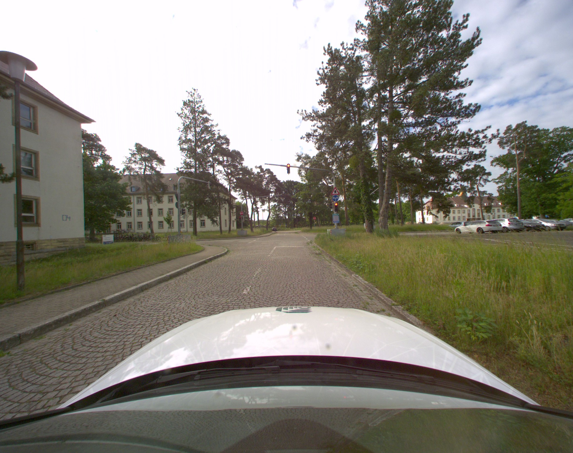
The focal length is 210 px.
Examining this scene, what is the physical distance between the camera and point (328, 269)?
309 inches

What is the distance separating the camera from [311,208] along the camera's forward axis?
48.1m

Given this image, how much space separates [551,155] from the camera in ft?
196

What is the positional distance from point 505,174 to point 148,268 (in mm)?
97314

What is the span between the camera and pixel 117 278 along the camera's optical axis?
21.8 ft

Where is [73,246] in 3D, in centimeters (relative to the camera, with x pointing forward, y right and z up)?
(1868, -1891, -187)

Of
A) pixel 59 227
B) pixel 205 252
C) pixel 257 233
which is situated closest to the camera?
pixel 205 252

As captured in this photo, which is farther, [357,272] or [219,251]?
[219,251]

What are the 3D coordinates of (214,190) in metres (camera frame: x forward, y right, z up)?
(33.31, -11.81, 5.39)

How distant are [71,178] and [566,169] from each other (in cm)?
4560

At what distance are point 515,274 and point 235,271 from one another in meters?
7.12

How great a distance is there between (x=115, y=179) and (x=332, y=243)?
36.3 metres

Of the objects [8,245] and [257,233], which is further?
[257,233]

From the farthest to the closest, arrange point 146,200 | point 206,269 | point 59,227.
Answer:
point 146,200 → point 59,227 → point 206,269

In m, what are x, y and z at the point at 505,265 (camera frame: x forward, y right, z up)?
(4.78, 4.78, -0.89)

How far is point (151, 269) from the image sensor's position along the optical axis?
809 centimetres

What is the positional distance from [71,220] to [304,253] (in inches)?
835

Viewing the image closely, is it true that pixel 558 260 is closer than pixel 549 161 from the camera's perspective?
Yes

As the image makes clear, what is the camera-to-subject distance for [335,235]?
1907 centimetres

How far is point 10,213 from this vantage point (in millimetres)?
14624

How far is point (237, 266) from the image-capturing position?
8456 mm

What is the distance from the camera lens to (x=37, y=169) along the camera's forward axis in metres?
16.3

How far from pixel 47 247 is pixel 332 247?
2194 cm
